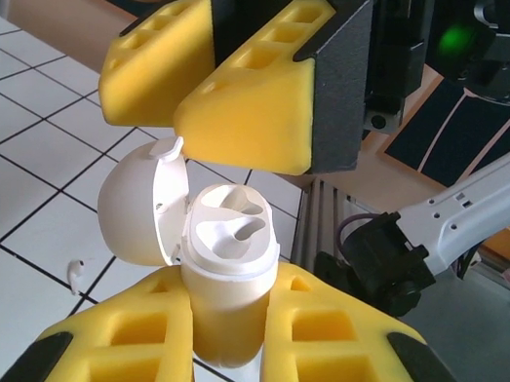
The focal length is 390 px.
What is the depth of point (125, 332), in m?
0.069
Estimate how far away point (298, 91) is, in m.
0.100
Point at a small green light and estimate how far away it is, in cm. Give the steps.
Location: (456, 40)
Endpoints: (451, 55), (461, 26)
Size in pixels = sqrt((461 - 451)^2 + (55 - 26)^2) = 31 px
Real size: about 1.6 cm
Distance from the camera = focal length * real size / size in pixels = 390 * 1.6 / 31 = 20.1 cm
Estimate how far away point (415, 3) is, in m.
0.134
